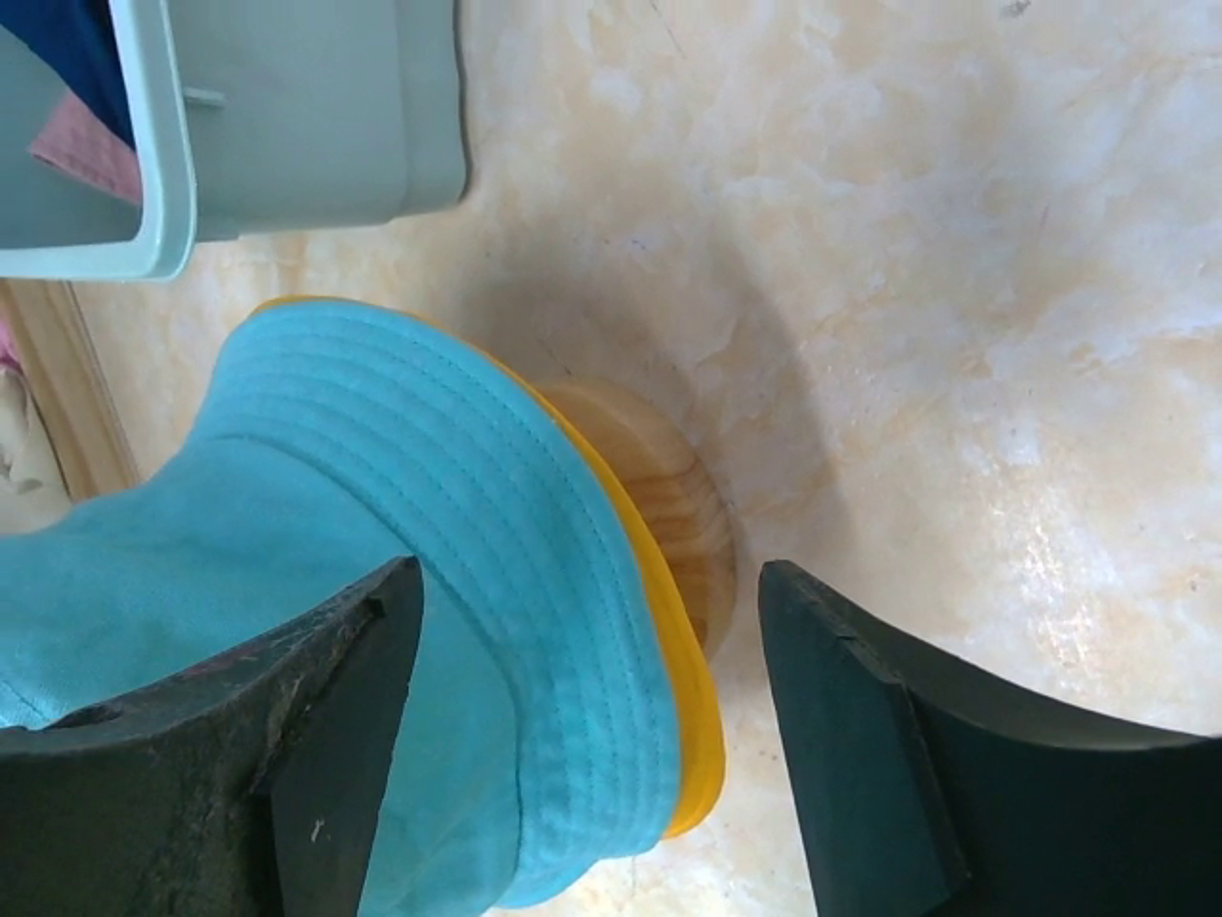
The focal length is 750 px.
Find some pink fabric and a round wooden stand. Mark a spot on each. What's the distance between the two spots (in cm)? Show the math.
Pink fabric: pixel (79, 144), depth ~ 37.6 cm
Round wooden stand: pixel (655, 463), depth ~ 28.9 cm
Gap in the image plane ~ 33.0 cm
Depth gap = 37.6 - 28.9 = 8.7 cm
Straight-line distance = sqrt(gap in the image plane**2 + depth gap**2) = sqrt(33.0**2 + 8.7**2) = 34.1 cm
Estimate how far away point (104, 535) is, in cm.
18.0
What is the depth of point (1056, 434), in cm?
21.9
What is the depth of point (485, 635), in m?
0.20
